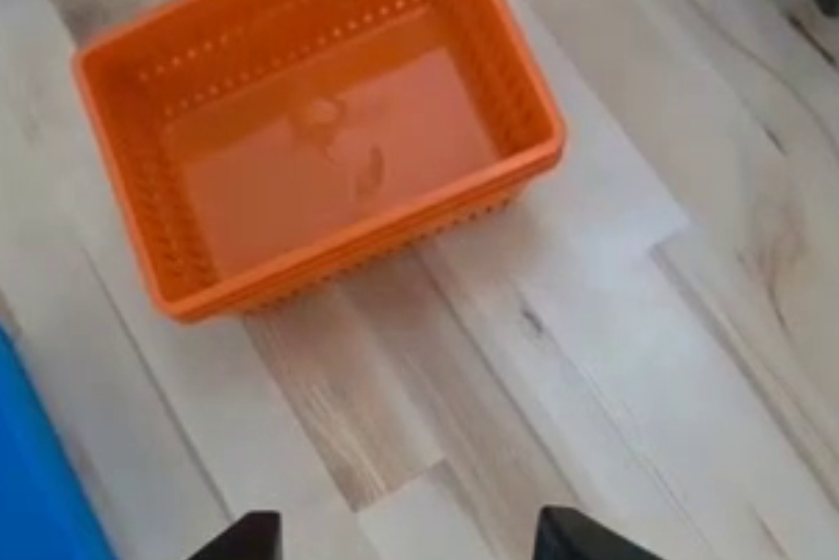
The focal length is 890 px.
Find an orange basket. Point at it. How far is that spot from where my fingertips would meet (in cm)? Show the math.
Where the fingertips would meet: at (406, 548), depth ≈ 10.9 cm
Orange basket: at (328, 98), depth ≈ 38.7 cm
Ahead = object depth - fingertip depth = 38.7 - 10.9 = 27.8 cm
Right of the fingertips ≈ -0.7 cm
Down from the fingertips ≈ -14.8 cm
Distance = √(ahead² + right² + down²) = √(27.8² + (-0.7)² + (-14.8)²) = 31.5 cm
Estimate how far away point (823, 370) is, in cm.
33.9
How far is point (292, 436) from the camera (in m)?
0.375
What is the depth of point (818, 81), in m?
0.353
